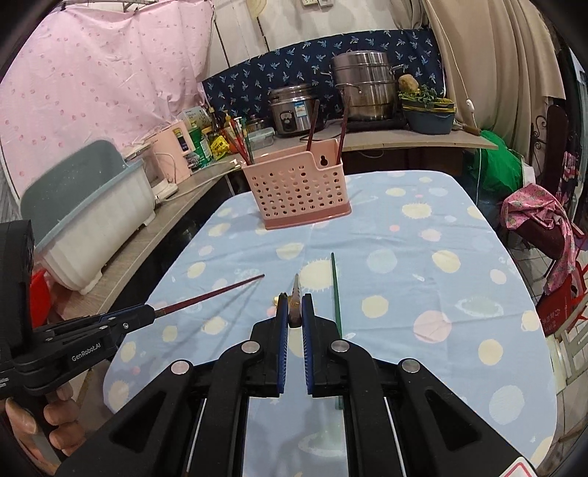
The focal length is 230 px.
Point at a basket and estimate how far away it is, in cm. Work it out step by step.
Location: (297, 186)
Opposite edges: (254, 196), (343, 175)
Size in the image = √((343 − 254)² + (196 − 175)²) = 91 px
Physical size ≈ 17.9 cm
Depth = focal length × physical size / size in the image = 230 × 17.9 / 91 = 45.2 cm
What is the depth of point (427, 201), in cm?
41.1
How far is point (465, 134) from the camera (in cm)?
67.7
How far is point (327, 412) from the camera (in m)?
0.18
